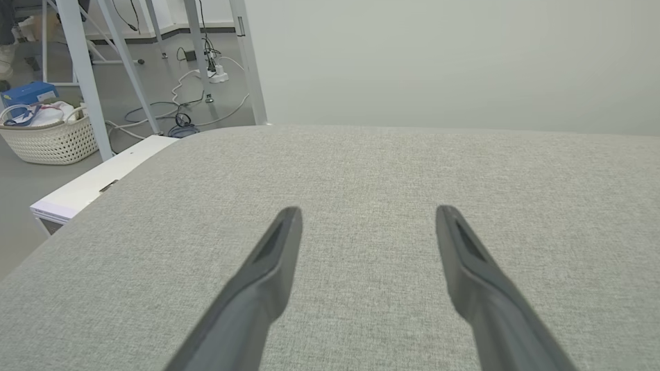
> Estimate how far from the lens point (359, 154) is.
36.9 cm.
> Does point (472, 14) or point (216, 10) sit farther from the camera?
Point (216, 10).
> What's the difference between how far point (377, 106) is and how far point (620, 334) is from the camera?
51.0 cm.
> What's nearer the camera in this picture, point (561, 169) or point (325, 232)?
Point (325, 232).
